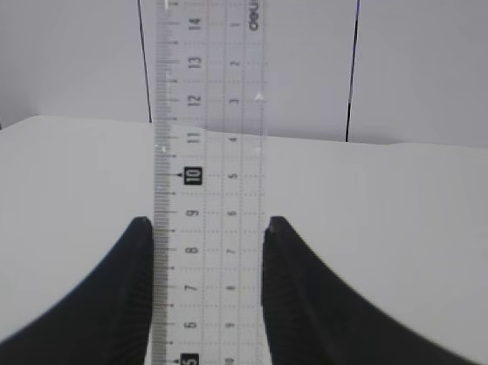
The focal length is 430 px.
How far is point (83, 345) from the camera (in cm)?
6.4
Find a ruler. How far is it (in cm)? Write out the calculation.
Location: (209, 98)
Edge pixels: (154, 164), (263, 164)
Size in pixels = 263 - 154 = 109 px
Physical size ≈ 2.9 cm
Depth = focal length · physical size / size in pixels = 430 · 2.9 / 109 = 11.4 cm
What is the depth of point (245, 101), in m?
0.115
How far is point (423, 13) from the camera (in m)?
0.704
